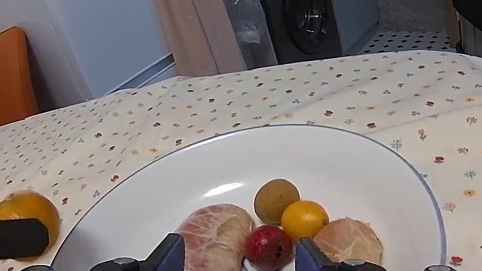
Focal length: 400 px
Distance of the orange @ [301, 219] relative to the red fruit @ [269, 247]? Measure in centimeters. approximately 2 cm
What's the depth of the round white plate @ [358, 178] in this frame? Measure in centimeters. approximately 21 cm
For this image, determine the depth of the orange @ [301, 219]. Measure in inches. approximately 8 in
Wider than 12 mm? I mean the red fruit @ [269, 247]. yes
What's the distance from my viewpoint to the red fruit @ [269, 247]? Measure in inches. approximately 8 in
